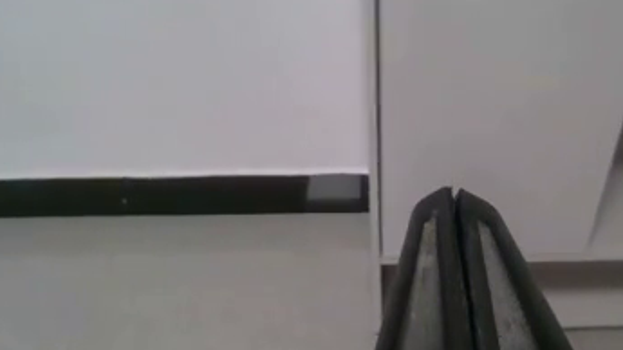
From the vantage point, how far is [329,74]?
0.798m

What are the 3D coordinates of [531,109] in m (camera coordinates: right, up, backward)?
(0.201, 0.061, -0.523)

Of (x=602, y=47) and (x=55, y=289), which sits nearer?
(x=602, y=47)

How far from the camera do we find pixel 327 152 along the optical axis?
0.865 meters

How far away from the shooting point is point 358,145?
2.797 ft

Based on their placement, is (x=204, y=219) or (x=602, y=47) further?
(x=204, y=219)

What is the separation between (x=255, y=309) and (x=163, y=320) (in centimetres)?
11.7

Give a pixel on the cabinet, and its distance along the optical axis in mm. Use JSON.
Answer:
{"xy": [515, 65], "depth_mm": 500}

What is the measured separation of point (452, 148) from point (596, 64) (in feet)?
0.486

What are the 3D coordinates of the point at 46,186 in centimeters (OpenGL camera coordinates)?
(-37.7, -2.0, -91.7)

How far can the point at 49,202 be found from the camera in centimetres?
93.2

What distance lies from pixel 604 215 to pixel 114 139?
2.179ft

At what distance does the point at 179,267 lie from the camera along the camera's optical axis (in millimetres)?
854

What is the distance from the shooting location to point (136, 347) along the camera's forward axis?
2.483 feet

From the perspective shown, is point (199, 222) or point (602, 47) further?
point (199, 222)

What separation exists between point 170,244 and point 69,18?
12.55 inches

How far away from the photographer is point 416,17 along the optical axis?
482 mm

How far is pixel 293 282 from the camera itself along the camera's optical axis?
2.683 ft
